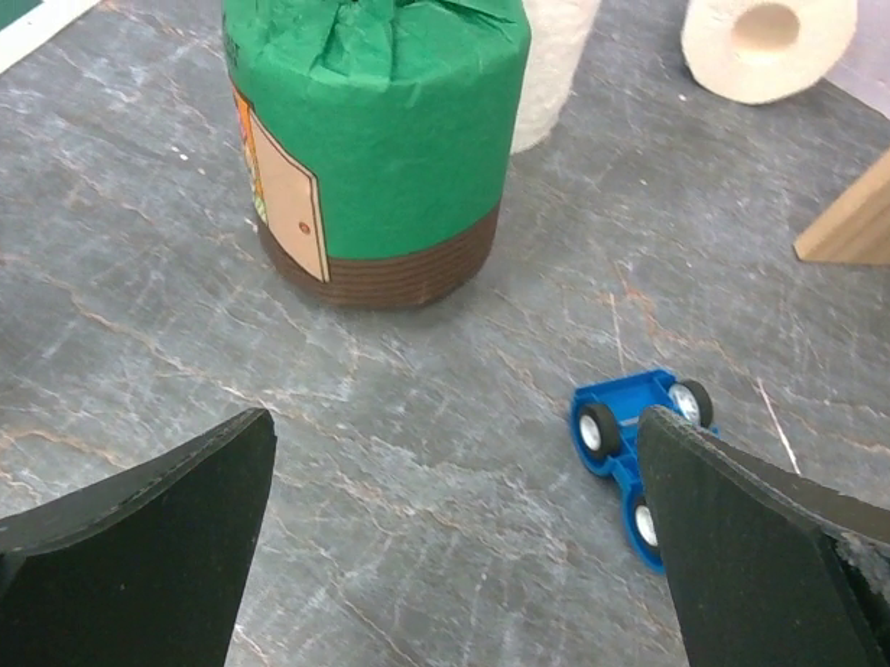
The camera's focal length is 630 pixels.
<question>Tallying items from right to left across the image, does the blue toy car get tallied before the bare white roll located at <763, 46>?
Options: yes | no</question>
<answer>no</answer>
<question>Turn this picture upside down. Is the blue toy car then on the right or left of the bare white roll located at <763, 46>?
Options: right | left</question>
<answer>right</answer>
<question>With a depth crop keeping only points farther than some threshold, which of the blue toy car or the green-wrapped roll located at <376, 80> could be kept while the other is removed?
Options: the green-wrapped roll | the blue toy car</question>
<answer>the blue toy car</answer>
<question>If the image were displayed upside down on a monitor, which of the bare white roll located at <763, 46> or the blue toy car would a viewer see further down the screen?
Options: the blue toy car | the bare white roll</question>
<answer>the bare white roll</answer>
